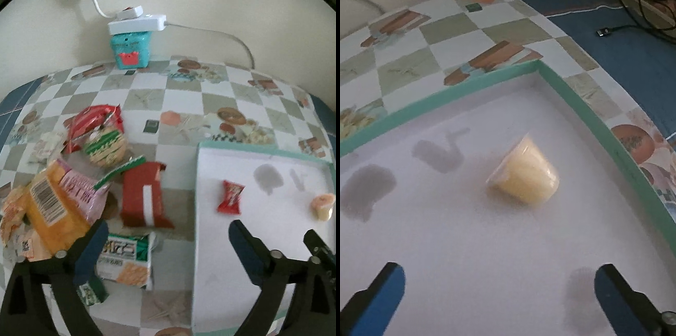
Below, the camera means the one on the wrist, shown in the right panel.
Query: Please work out how wide the yellow jelly cup at (526, 175) is.
Options: 3.8 cm | 15.9 cm | 7.8 cm
Result: 3.8 cm
